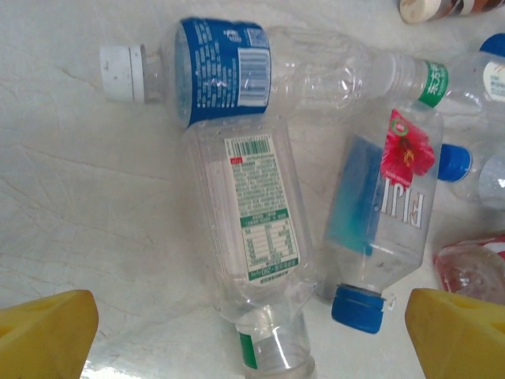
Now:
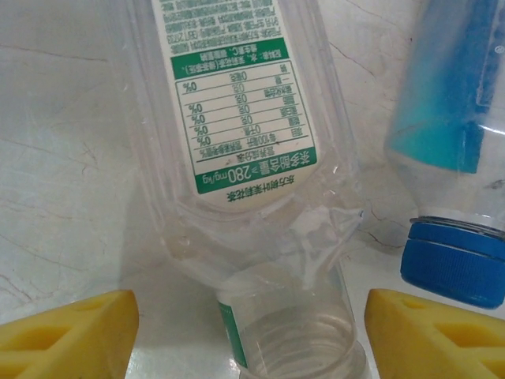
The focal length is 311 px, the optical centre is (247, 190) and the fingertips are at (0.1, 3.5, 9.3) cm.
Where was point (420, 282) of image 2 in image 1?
[340, 320]
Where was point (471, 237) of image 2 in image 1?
[364, 296]
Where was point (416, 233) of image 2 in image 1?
[339, 293]
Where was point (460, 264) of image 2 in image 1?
[359, 311]
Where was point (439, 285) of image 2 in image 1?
[349, 322]
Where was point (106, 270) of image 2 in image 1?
[156, 315]
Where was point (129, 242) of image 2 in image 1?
[171, 297]
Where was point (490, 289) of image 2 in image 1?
[372, 323]
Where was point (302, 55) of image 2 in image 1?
[294, 215]
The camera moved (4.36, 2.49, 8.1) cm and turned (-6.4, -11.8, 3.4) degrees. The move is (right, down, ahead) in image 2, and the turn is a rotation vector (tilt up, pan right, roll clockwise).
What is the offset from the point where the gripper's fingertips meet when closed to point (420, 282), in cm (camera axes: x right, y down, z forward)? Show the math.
Same point in image 1: (340, 320)
Lens distortion: small
Without the rotation = (340, 320) rotated by (6.4, 11.8, -3.4) degrees = (417, 282)
Shift in x = 417 − 420 = -3 px, too small to triangulate
Estimated depth ≈ 10.0 cm
Right of the camera = (x − centre x) × depth / focal length = (420 − 247) × 10.0 / 311 = 5.6 cm
Down from the camera = (y − centre y) × depth / focal length = (282 − 190) × 10.0 / 311 = 3.0 cm
From the fingertips = (right, down, depth) − fingertips = (5.6, 3.0, 10.0) − (0.1, 3.5, 9.3) = (5.5, -0.5, 0.7) cm
Is that point where the fingertips would close? no
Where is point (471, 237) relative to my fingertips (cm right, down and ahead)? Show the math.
Same point in image 1: (364, 296)
Lens distortion: small
Without the rotation = (364, 296) rotated by (6.4, 11.8, -3.4) degrees = (445, 258)
Shift in x = 445 − 471 = -26 px
Pixels from centre = 445 − 247 = 198 px
Depth = (focal length × move right − pixels from centre × move ahead) / shift = (311 × 4.36 − 198 × 8.1) / (-26) = (1355.96 − 1603.8) / (-26) = -247.84 / (-26) = 9.5 cm
Right of the camera = (x − centre x) × depth / focal length = (471 − 247) × 9.5 / 311 = 6.8 cm
Down from the camera = (y − centre y) × depth / focal length = (237 − 190) × 9.5 / 311 = 1.4 cm
From the fingertips = (right, down, depth) − fingertips = (6.8, 1.4, 9.5) − (0.1, 3.5, 9.3) = (6.7, -2.1, 0.2) cm
Is that point where the fingertips would close? no
